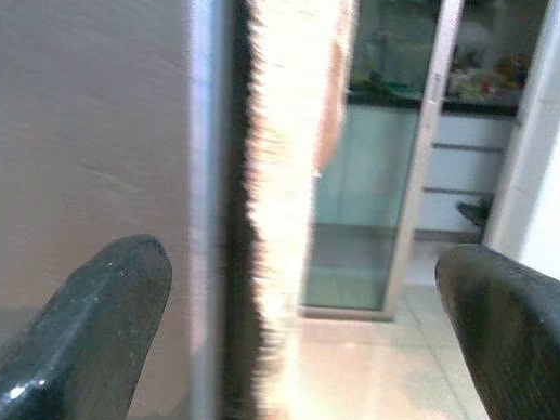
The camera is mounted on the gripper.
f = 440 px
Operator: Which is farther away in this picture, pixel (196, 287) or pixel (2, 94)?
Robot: Pixel (196, 287)
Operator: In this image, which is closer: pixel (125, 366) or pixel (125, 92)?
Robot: Pixel (125, 366)
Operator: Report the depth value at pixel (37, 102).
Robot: Approximately 0.133 m
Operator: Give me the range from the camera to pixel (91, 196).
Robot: Approximately 0.147 m
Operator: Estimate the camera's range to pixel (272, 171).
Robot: Approximately 0.142 m
